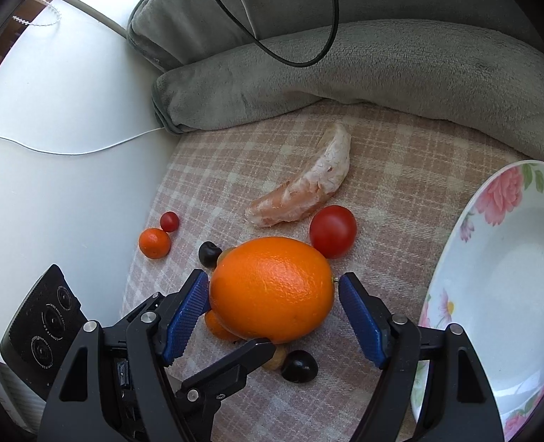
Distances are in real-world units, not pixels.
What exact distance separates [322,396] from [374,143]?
0.19 meters

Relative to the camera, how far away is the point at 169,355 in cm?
5.8

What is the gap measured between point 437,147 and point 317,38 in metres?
0.12

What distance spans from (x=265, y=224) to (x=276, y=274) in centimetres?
7.8

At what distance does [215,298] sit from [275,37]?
222 millimetres

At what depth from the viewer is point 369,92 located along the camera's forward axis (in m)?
0.14

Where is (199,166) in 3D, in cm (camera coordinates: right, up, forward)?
(-9.4, 7.0, 26.5)

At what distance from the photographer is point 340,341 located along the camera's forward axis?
0.12m

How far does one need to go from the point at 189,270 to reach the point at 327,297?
0.16 metres

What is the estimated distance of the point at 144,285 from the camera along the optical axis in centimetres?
26.2

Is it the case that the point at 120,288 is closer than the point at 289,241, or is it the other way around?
the point at 289,241

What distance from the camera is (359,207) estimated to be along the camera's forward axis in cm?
14.5

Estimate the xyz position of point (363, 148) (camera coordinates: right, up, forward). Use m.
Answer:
(0.072, 0.057, 0.154)

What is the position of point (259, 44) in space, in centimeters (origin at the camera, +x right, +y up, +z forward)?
(-1.0, 14.7, 13.7)

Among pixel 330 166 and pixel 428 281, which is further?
pixel 330 166

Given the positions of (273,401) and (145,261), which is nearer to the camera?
(273,401)

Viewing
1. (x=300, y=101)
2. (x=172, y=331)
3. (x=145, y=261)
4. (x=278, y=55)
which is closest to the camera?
(x=172, y=331)

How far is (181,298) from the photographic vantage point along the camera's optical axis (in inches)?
3.34

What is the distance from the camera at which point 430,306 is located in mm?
77

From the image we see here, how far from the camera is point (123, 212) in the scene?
0.30m

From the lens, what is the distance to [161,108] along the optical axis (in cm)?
26.4

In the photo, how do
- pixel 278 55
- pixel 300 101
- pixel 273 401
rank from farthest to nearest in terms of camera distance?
pixel 300 101, pixel 278 55, pixel 273 401

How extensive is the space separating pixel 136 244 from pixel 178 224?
0.409 ft
